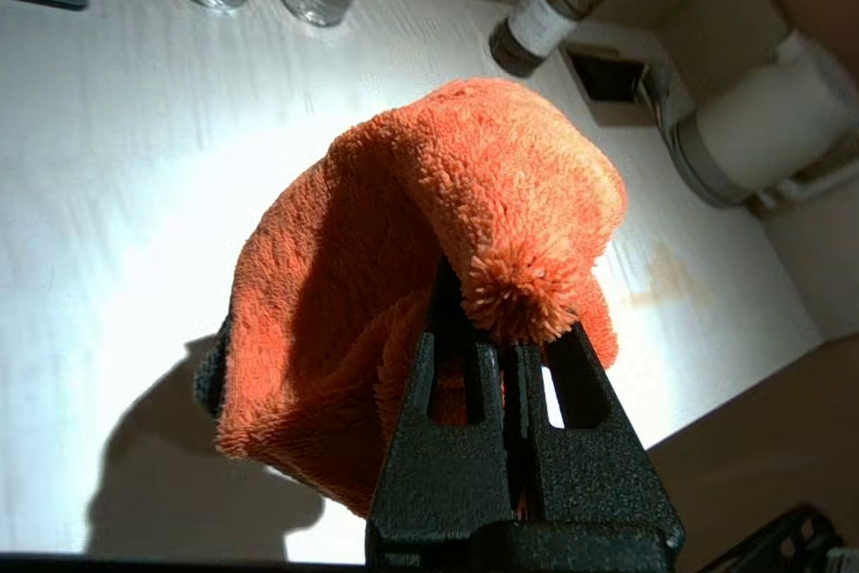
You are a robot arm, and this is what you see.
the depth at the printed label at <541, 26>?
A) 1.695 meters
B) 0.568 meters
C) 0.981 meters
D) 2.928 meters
B
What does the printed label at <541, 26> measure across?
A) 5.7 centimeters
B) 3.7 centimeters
A
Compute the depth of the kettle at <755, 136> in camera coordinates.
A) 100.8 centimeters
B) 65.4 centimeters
B
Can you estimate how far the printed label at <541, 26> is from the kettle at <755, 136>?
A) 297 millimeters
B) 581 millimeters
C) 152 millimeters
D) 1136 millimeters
A
